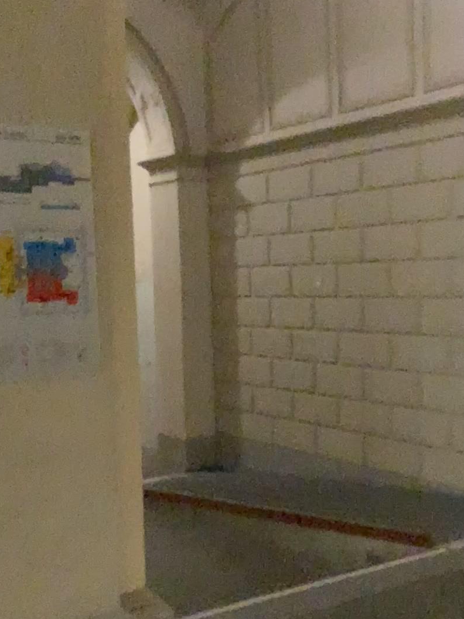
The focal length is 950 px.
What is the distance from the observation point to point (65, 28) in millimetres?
3507

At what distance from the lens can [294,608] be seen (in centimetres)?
414

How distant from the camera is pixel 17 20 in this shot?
11.2 ft

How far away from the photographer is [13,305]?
134 inches

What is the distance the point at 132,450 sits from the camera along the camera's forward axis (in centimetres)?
364

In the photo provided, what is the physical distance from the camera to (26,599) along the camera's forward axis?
11.3ft

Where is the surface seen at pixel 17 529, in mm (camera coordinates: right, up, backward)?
(-772, -794, -3422)

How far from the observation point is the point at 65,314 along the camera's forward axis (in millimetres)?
3508

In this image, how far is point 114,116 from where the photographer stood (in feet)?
11.9

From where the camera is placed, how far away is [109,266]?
11.8 feet
